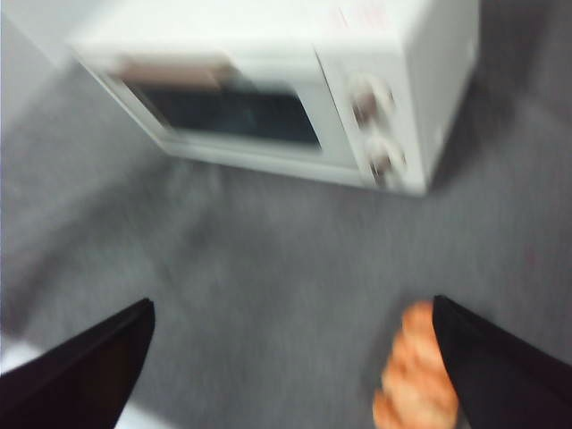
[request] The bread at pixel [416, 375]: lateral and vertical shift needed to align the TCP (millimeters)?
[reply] right: 87; down: 140
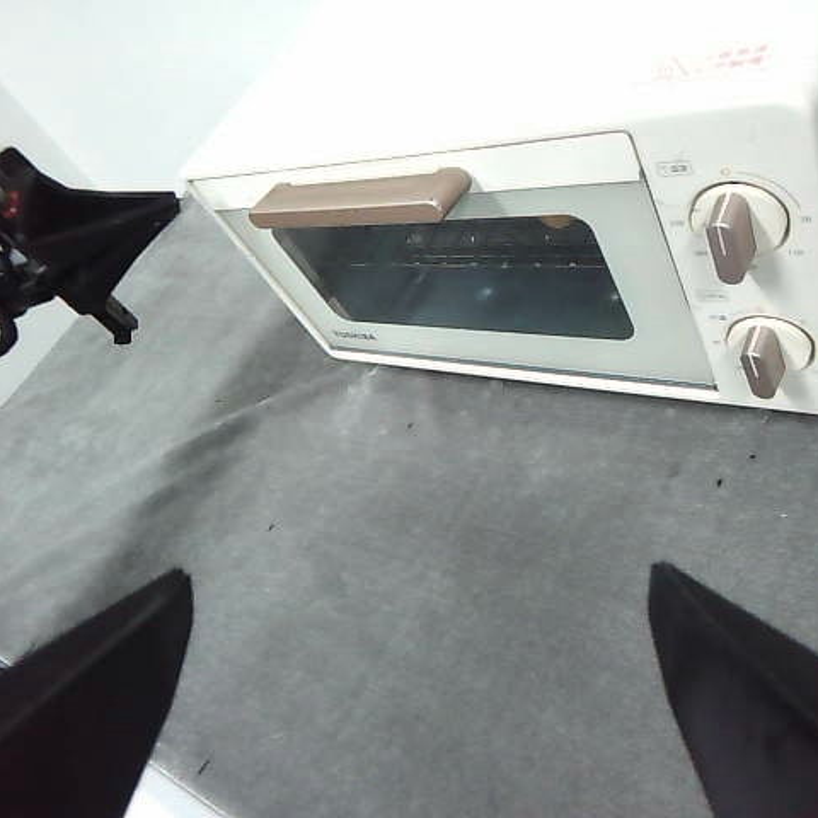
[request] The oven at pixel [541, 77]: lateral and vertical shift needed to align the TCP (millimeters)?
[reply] right: 52; up: 84
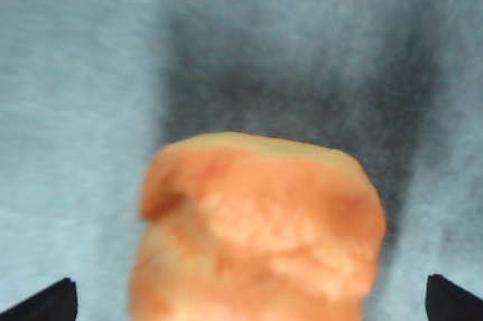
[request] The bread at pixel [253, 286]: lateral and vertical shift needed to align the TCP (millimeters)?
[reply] left: 0; up: 13
